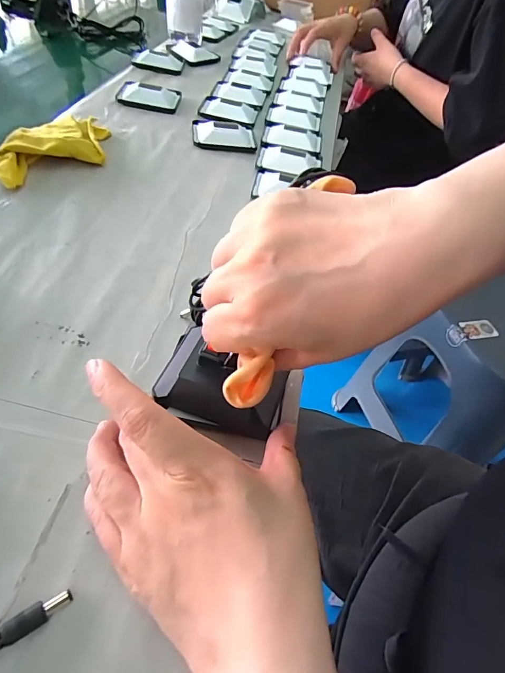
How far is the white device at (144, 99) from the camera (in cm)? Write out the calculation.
Endpoints: (118, 91), (179, 103)
Actual size ≈ 8.7 cm
Size in pixels = √((179 − 118)² + (103 − 91)²) = 62 px
Focal length ≈ 400 px
Depth = focal length × actual size ÷ size in pixels = 400 × 8.7 ÷ 62 = 56.1 cm
